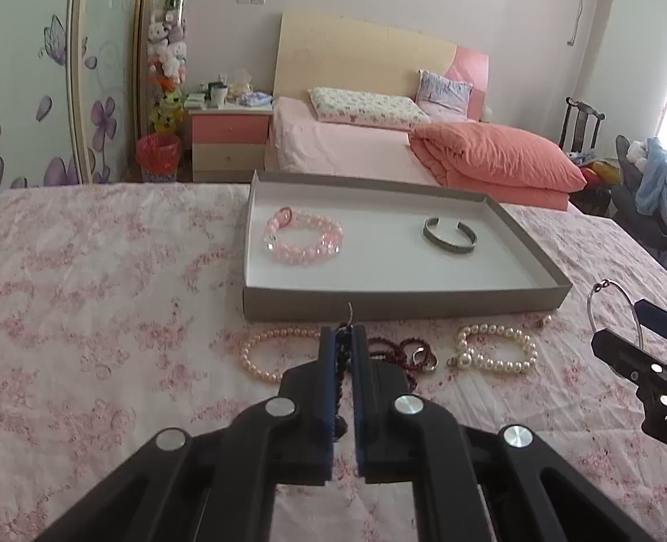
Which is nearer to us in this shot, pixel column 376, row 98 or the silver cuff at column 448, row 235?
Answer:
Pretty sure it's the silver cuff at column 448, row 235.
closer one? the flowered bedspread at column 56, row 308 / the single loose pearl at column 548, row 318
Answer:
The flowered bedspread, I think.
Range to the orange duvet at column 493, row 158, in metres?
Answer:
1.199 m.
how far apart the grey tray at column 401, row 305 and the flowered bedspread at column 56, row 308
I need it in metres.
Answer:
Roughly 0.297 m in a straight line.
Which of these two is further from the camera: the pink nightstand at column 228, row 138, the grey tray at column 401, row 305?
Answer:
Probably the pink nightstand.
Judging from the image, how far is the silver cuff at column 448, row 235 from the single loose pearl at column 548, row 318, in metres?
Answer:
About 0.164 m apart.
